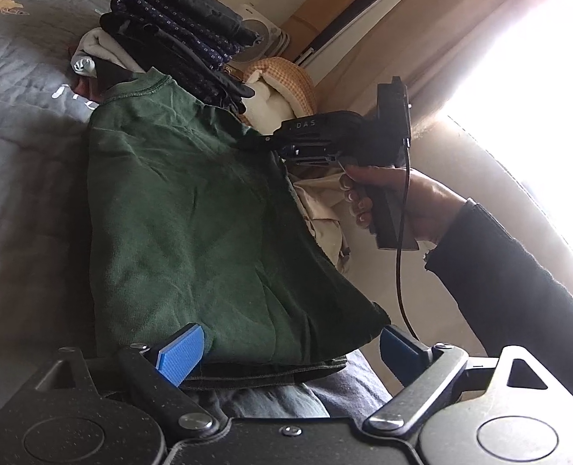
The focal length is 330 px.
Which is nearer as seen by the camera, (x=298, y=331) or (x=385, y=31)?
(x=298, y=331)

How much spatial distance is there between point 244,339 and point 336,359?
5.70 inches

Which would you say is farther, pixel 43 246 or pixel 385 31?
pixel 385 31

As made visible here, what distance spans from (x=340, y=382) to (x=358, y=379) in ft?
0.098

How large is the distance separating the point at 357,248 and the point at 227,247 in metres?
1.023

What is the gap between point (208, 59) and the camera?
48.5cm

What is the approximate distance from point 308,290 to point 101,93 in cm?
42.4

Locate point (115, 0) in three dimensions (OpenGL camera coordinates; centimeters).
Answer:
(-27.0, 37.3, -36.2)

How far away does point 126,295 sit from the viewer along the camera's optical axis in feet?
0.499

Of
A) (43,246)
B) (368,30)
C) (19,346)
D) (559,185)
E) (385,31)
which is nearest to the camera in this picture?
(19,346)

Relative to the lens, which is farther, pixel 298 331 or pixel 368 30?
pixel 368 30

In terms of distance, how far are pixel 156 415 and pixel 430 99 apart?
4.016 feet

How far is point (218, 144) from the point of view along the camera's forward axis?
1.193 feet

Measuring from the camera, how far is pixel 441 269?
1.046 feet

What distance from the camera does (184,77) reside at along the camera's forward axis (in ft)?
1.627

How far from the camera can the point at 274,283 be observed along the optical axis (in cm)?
27.7

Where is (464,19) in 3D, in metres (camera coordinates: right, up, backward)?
(0.701, 0.864, -0.942)

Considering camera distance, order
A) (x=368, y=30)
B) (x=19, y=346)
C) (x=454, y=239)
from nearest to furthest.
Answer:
1. (x=19, y=346)
2. (x=454, y=239)
3. (x=368, y=30)

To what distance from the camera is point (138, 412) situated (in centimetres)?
5.9

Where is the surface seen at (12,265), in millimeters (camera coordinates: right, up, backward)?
(-210, -21, -182)

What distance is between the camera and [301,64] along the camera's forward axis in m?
1.702

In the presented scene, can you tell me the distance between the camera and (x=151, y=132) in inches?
11.56

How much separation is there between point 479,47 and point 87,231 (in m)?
1.322
